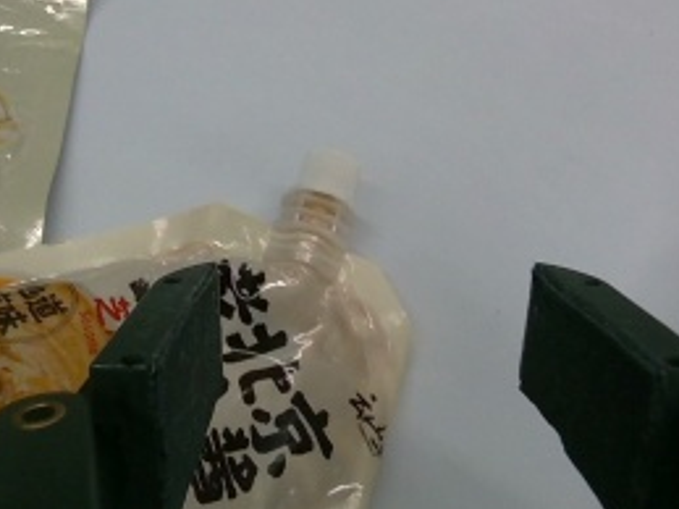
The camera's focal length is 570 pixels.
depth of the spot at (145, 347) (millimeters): 69
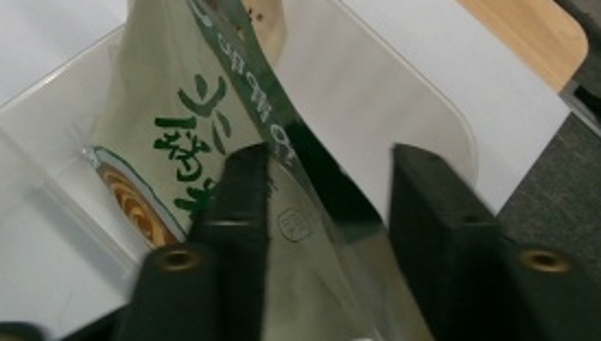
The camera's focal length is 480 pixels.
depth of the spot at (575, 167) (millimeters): 1094
